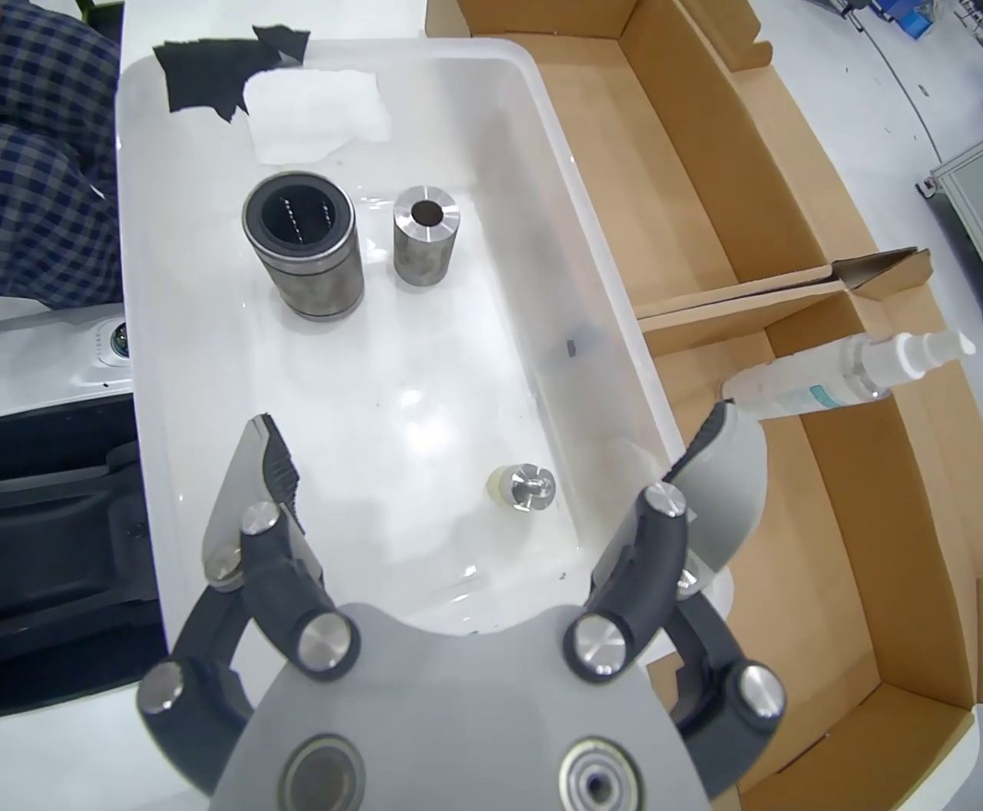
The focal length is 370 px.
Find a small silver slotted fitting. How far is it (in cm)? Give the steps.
Location: (522, 488)
Opposite edges: (516, 509), (525, 463)
Size in the image = sqrt((525 - 516)^2 + (509 - 463)^2) = 47 px
Real size ≈ 2.5 cm
Depth = focal length * real size / size in the image = 370 * 2.5 / 47 = 19.7 cm
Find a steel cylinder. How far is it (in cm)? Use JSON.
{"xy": [424, 233], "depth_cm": 20.6}
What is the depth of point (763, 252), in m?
0.285
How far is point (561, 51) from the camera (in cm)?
33.5
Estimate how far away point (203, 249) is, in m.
0.226
